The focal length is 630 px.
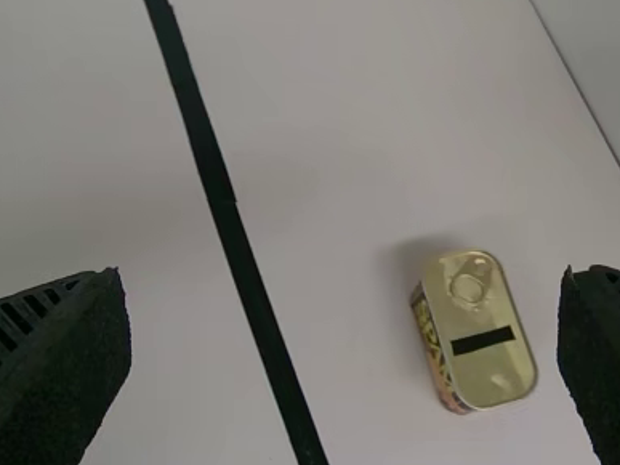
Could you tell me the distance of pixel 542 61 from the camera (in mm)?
523

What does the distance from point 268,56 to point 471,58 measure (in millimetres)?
168

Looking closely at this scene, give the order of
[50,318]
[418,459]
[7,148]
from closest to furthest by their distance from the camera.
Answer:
[50,318] → [418,459] → [7,148]

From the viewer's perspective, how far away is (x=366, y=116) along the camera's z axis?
49.2 cm

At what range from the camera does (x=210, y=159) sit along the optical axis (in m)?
0.47

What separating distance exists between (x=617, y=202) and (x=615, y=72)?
10.2cm

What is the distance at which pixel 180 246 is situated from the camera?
0.45 meters

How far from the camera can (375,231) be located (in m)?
0.46

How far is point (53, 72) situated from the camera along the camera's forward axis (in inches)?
19.23

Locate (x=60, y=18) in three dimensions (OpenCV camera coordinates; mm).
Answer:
(-188, -163, 506)

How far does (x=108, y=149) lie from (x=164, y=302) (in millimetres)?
121

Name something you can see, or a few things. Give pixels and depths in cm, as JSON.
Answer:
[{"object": "upright tin", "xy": [476, 332], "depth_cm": 38.6}]

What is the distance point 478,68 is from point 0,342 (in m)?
0.48

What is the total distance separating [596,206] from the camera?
47.6 centimetres

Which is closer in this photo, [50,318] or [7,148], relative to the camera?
[50,318]

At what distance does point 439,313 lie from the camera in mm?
390

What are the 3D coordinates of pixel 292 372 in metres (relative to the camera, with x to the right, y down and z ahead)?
(-0.011, 0.092, 0.417)

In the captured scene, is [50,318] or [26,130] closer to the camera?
[50,318]
